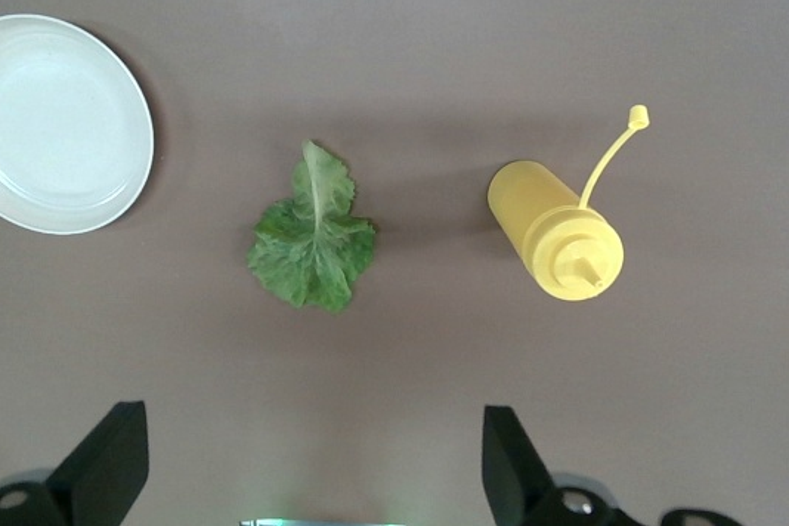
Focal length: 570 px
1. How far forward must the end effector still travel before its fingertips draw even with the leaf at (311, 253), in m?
0.386 meters.
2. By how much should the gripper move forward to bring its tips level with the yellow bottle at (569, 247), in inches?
8.4 inches.
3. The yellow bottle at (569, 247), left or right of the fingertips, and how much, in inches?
Right: 6.0 inches.
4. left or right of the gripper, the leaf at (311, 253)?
Left.
